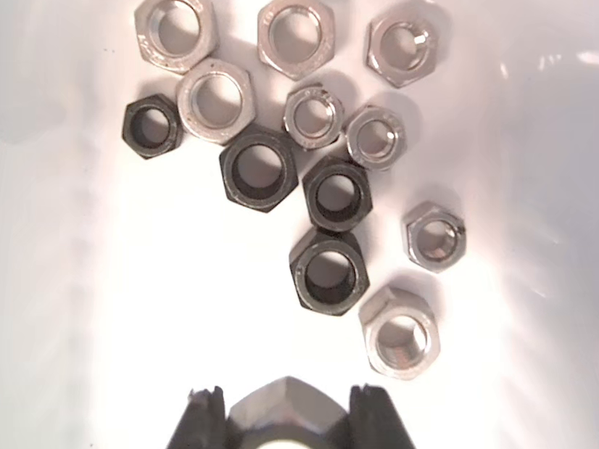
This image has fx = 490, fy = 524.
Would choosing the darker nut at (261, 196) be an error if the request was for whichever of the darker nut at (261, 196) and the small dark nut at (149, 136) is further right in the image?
no
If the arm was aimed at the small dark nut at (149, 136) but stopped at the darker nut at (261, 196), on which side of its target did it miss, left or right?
right
